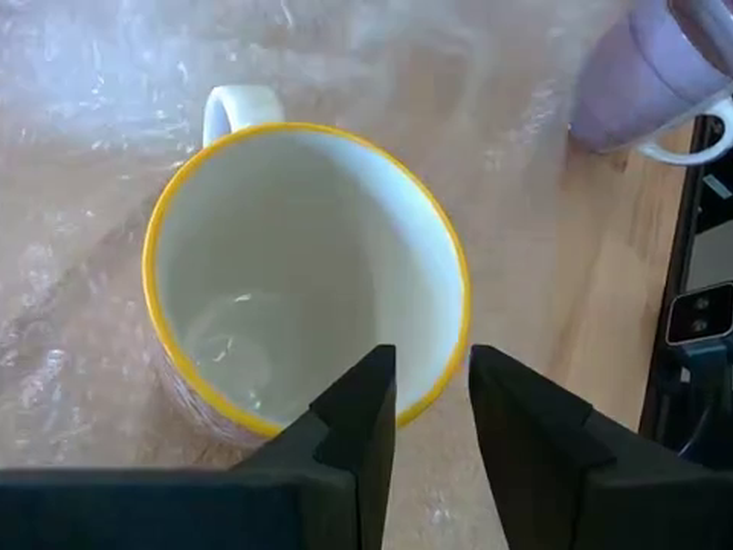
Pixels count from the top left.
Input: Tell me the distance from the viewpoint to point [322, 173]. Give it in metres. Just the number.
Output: 0.128
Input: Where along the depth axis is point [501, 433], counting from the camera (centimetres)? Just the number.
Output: 8.4
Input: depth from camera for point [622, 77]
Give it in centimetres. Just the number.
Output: 31.5
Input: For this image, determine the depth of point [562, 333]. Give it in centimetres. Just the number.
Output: 30.1
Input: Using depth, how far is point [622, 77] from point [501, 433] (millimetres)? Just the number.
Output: 314
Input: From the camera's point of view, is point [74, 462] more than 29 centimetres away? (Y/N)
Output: N
